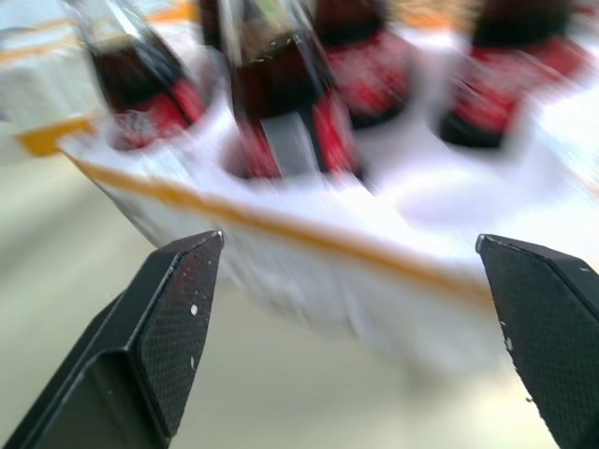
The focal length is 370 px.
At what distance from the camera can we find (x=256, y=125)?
15.0 centimetres

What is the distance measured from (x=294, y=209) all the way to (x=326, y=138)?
4.2 centimetres

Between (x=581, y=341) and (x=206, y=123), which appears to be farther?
(x=206, y=123)

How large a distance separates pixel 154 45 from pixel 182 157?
6.4cm

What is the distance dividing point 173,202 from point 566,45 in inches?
7.17

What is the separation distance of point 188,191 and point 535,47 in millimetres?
155

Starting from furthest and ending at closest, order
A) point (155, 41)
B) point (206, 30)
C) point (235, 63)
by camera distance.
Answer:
1. point (206, 30)
2. point (155, 41)
3. point (235, 63)

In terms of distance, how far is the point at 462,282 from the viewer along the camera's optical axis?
0.108 metres

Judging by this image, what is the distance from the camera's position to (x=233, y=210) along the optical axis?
0.488ft

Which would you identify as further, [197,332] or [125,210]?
[125,210]

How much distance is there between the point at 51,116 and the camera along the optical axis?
40.0cm

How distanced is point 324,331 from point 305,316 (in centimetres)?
1.4

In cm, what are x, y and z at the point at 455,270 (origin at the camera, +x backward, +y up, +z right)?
(-10.6, -1.4, 4.5)

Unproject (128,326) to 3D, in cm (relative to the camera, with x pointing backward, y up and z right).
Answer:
(-5.9, -1.7, -2.7)

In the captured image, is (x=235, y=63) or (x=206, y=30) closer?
(x=235, y=63)

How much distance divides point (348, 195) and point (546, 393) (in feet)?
0.242

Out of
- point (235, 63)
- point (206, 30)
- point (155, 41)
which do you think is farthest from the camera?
point (206, 30)

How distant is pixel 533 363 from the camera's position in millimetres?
76

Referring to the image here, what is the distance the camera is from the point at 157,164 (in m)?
0.172

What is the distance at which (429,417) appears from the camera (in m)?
0.157

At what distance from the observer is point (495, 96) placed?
0.549 ft

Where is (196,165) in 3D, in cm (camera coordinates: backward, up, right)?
(-16.5, 2.6, -4.5)

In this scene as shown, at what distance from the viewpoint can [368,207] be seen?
11.7 cm
